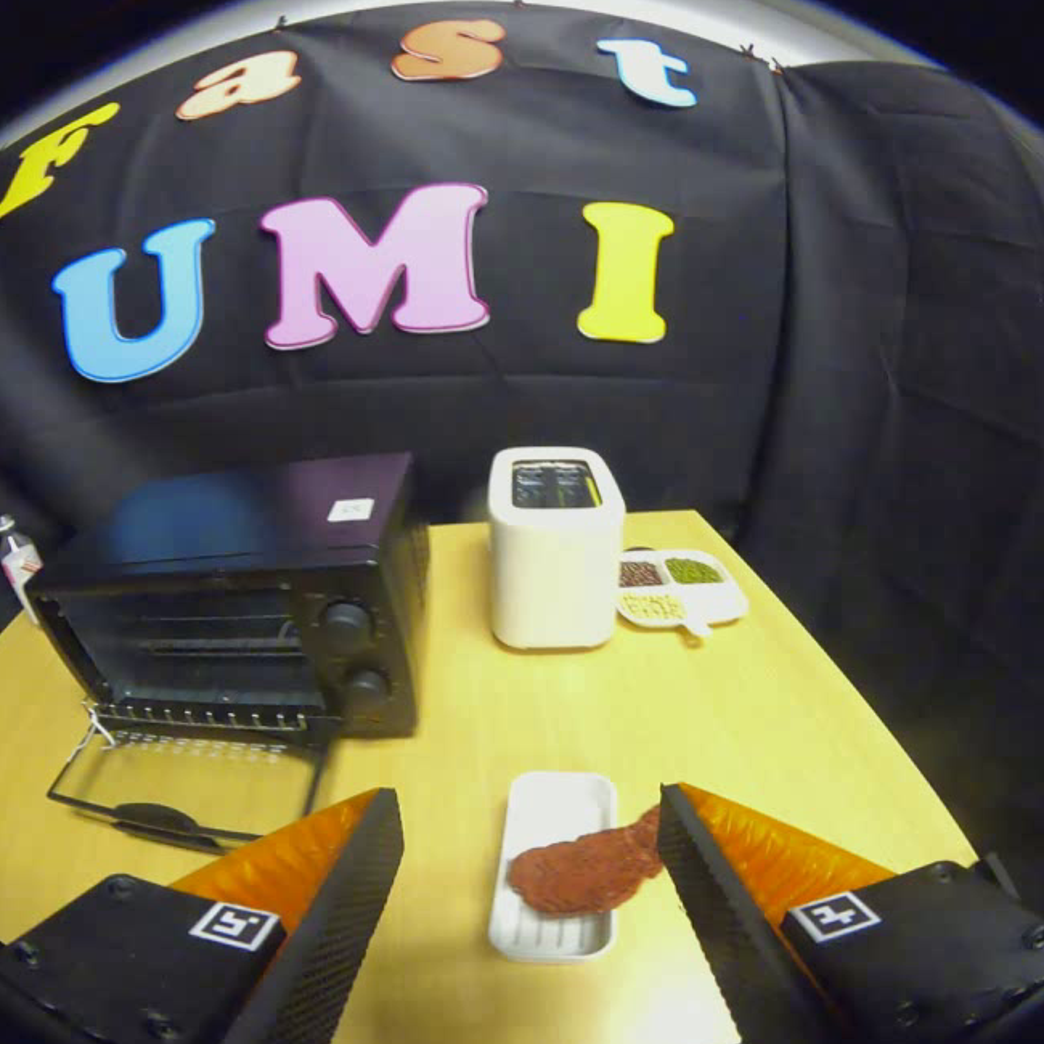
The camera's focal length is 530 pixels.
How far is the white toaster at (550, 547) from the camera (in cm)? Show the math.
Actual size ~ 11.4 cm
Opposite edges: (492, 547), (620, 547)
Apparent size = 620 - 492 = 128 px
Distance = focal length * actual size / apparent size = 530 * 11.4 / 128 = 47.2 cm
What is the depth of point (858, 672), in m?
0.874
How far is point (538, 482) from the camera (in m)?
0.522
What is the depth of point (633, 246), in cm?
68.7
